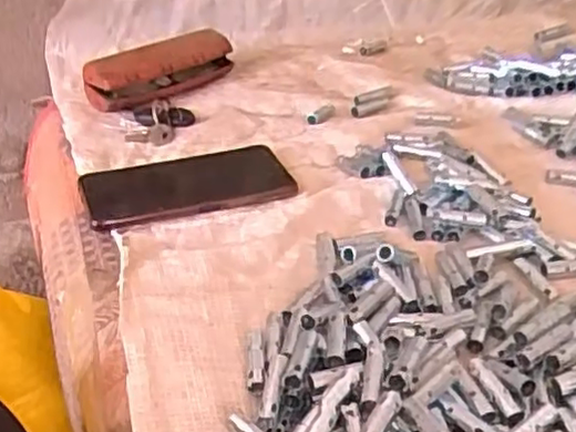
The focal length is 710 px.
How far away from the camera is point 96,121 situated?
0.68 metres

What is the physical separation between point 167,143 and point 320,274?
239mm

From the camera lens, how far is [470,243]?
0.52 meters

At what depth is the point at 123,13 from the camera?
75.6 cm

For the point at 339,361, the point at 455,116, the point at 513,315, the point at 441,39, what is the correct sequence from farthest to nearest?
the point at 441,39, the point at 455,116, the point at 513,315, the point at 339,361

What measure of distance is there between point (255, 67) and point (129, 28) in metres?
0.14

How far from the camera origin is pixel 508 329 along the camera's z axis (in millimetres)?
449

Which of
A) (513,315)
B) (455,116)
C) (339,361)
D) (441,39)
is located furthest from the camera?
(441,39)

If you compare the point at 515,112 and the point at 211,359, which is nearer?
the point at 211,359

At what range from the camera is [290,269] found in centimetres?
48.4

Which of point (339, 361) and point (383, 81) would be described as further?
point (383, 81)

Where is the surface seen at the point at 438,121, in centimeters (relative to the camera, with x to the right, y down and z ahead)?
(13.5, -8.6, 68.6)

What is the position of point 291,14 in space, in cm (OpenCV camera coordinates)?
(0.1, -23.2, 85.5)

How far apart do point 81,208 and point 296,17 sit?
0.41m

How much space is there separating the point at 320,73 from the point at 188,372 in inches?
18.55

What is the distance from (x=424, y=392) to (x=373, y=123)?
1.178 feet

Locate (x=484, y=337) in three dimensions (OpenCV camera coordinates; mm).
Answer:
(119, 75, 447)

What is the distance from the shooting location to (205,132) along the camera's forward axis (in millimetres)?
676

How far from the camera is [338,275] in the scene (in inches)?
18.64

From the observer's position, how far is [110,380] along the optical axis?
0.40m

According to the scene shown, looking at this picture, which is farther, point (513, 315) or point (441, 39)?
point (441, 39)

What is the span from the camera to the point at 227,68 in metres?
0.76

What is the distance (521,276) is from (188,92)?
38.2 cm
